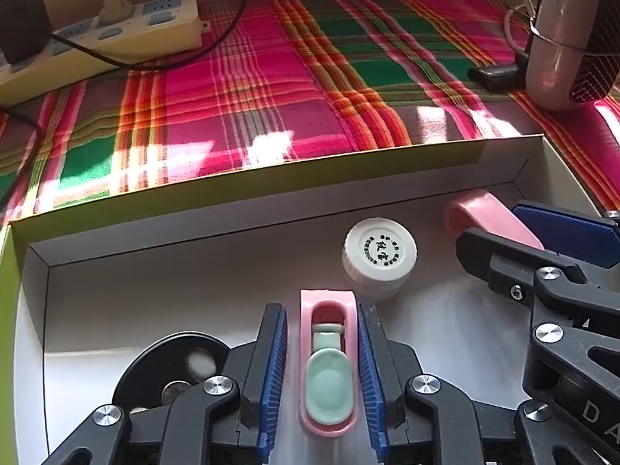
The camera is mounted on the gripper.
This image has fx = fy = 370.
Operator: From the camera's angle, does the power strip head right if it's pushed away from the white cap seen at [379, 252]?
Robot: no
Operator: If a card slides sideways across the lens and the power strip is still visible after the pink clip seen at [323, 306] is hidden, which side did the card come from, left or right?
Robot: right
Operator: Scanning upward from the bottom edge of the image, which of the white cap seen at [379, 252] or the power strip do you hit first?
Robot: the white cap
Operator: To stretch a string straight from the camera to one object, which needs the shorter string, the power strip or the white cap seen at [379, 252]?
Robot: the white cap
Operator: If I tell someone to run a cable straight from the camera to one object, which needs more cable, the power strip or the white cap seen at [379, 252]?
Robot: the power strip
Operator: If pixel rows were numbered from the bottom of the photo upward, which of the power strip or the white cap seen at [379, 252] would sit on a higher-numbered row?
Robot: the power strip
